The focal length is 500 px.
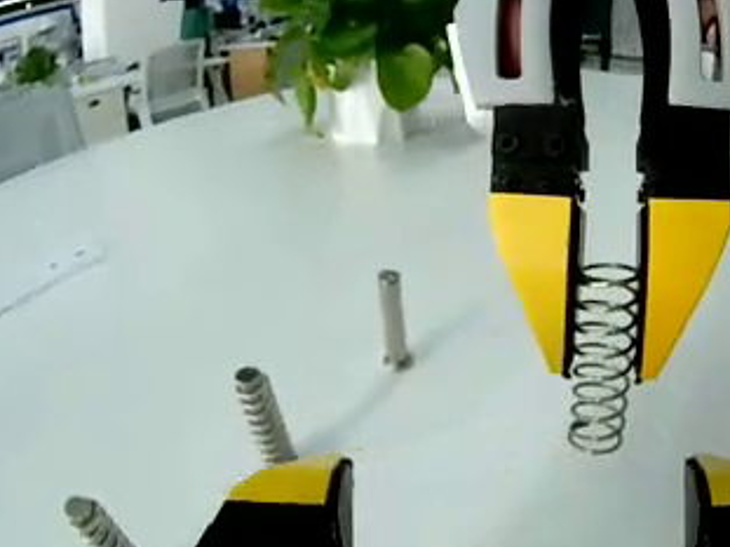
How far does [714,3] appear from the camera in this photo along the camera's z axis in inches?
3.36

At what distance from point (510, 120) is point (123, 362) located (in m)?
0.30

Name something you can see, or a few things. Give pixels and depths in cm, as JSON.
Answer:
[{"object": "bare metal pin", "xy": [393, 318], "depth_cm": 26.5}]

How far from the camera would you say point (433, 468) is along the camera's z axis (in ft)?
0.71

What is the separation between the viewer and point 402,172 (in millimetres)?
589

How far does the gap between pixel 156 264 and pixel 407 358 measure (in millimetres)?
270

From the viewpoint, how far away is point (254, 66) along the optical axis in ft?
14.45

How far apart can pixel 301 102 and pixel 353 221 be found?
1.043ft

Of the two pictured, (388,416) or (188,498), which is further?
(388,416)

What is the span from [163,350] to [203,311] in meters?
0.05

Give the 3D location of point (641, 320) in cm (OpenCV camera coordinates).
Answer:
(6.5, 1.2, 10.5)

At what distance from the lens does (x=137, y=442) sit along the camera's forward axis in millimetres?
245

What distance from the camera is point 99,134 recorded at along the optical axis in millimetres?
2534

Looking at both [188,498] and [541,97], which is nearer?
[541,97]

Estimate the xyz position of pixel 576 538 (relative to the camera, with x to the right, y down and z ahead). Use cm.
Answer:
(7.8, 11.0, 16.8)

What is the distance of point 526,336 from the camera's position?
291 millimetres

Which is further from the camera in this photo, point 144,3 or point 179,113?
point 144,3

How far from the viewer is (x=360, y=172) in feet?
1.98
